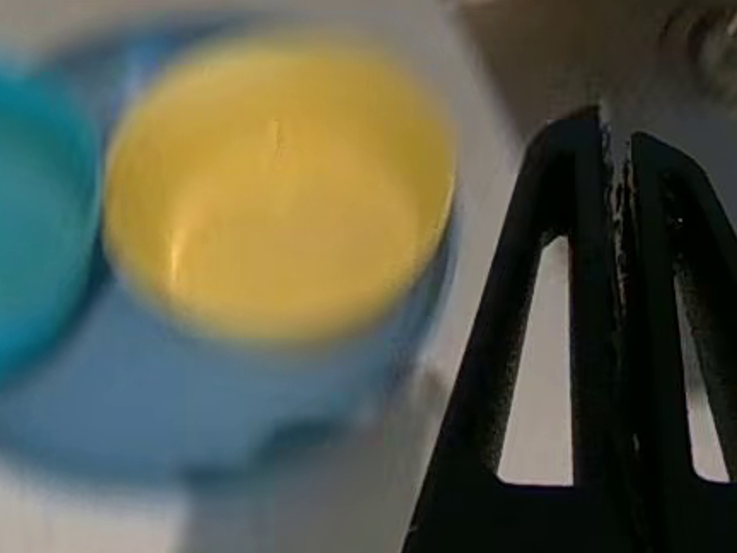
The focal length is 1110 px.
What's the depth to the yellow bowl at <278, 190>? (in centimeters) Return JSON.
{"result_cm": 43.0}
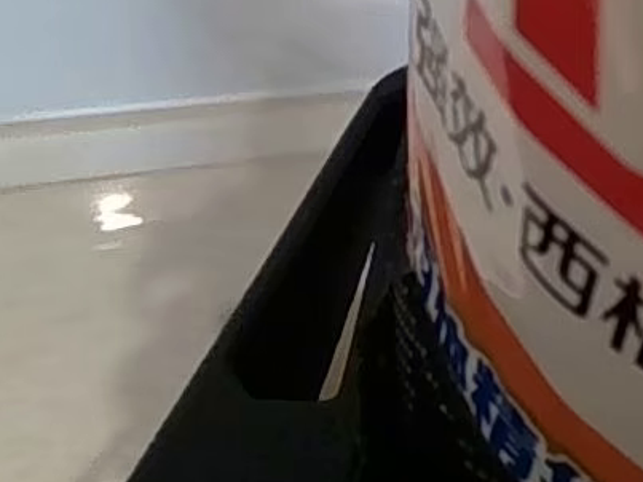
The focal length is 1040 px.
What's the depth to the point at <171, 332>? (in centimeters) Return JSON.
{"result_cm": 59.7}
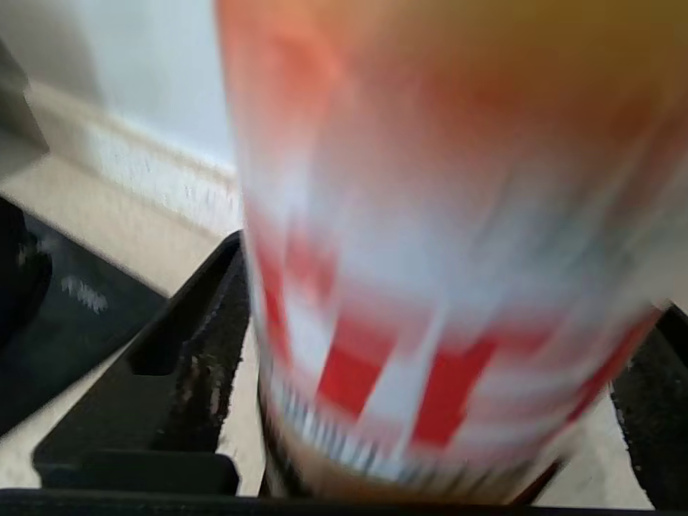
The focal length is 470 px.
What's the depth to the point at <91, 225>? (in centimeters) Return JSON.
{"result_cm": 28.8}
